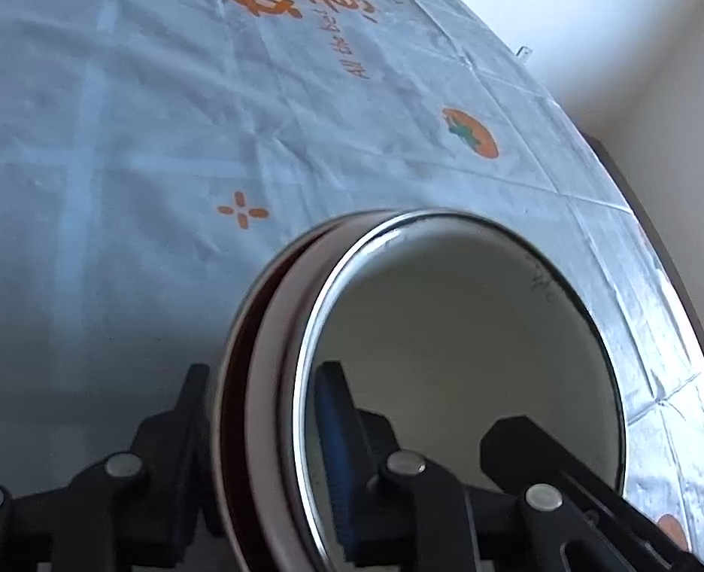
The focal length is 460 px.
How far is pixel (462, 146) from me, looking through this camera, in cm? ~30.8cm.
the depth at the tabletop near (141, 138), in cm? ~17.9cm.
